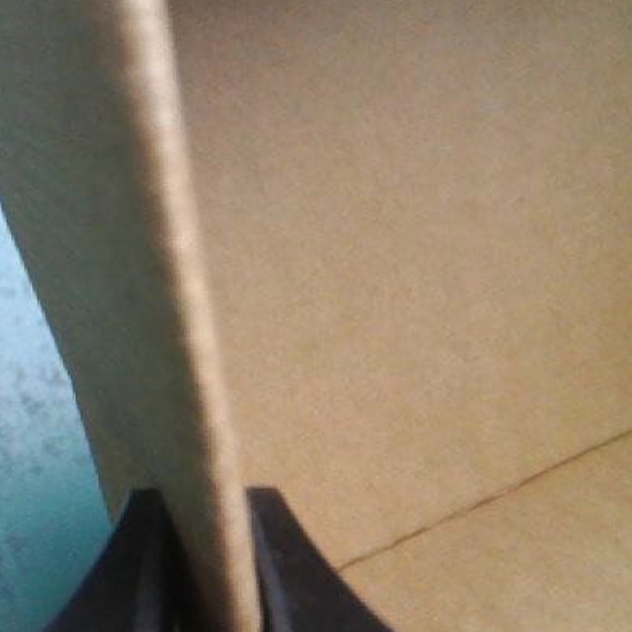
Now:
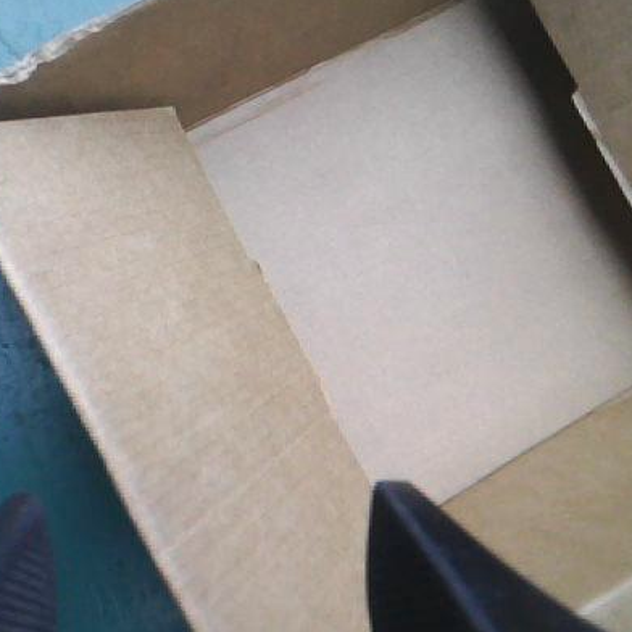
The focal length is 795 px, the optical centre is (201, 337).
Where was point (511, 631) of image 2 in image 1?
on the gripper
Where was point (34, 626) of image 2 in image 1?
on the gripper
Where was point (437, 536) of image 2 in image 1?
on the gripper
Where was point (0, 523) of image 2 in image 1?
on the gripper
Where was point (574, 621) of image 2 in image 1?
on the gripper
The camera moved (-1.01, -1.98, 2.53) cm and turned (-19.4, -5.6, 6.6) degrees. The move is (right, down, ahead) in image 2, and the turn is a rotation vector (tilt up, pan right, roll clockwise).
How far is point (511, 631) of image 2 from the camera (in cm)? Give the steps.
In image 1: it moves with the camera, so can't triangulate
Depth ≈ 7.8 cm
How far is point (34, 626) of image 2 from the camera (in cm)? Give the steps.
In image 1: it moves with the camera, so can't triangulate
Depth ≈ 10.6 cm
